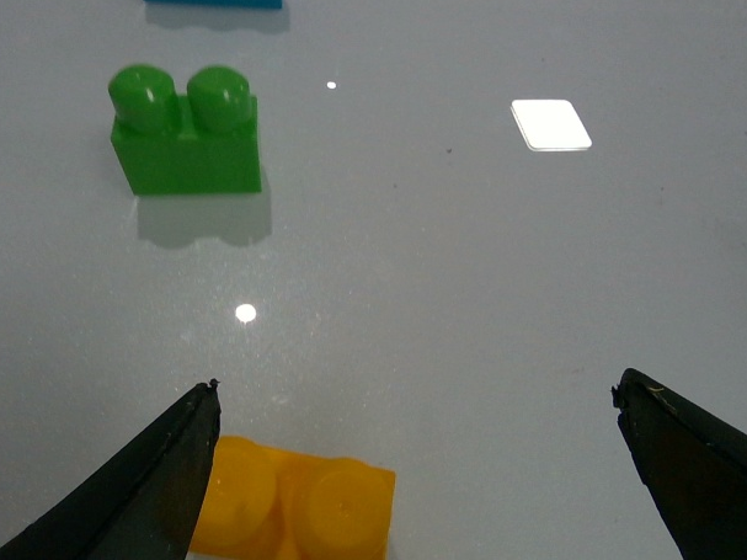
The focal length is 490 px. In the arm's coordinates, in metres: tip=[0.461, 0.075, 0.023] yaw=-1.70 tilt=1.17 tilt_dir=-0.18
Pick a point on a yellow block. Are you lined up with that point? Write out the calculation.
Yellow block: at (293, 511)
Spot straight below the gripper: (346, 492)
Error right in the picture: about -0.020 m
Error up in the picture: about -0.018 m
Picture right, in the arm's axes = (cos(yaw), sin(yaw)) = (cos(-1.70), sin(-1.70)) = (-0.129, -0.992)
Picture up, in the arm's axes = (-sin(yaw), cos(yaw)) = (0.992, -0.129)
Move = error right * picture right + error up * picture up = -0.020 * (-0.129, -0.992) + (-0.018) * (0.992, -0.129) = (-0.015, 0.022) m
Goal = tip + move = (0.461, 0.075) + (-0.015, 0.022) = (0.446, 0.097) m
Length of the move = sqrt((-0.015)^2 + 0.022^2) = 0.027 m
Lined up (within 0.02 m)? 0.027 >= 0.02, so no
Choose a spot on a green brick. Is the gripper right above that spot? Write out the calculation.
Green brick: at (186, 134)
Spot straight below the gripper: (346, 492)
Error right in the picture: about -0.080 m
Error up in the picture: about 0.136 m
Picture right, in the arm's axes = (cos(yaw), sin(yaw)) = (cos(-1.70), sin(-1.70)) = (-0.129, -0.992)
Picture up, in the arm's axes = (-sin(yaw), cos(yaw)) = (0.992, -0.129)
Move = error right * picture right + error up * picture up = -0.080 * (-0.129, -0.992) + 0.136 * (0.992, -0.129) = (0.145, 0.062) m
Goal = tip + move = (0.461, 0.075) + (0.145, 0.062) = (0.606, 0.137) m
Length of the move = sqrt(0.145^2 + 0.062^2) = 0.158 m
Lined up (within 0.02 m)? 0.158 >= 0.02, so no
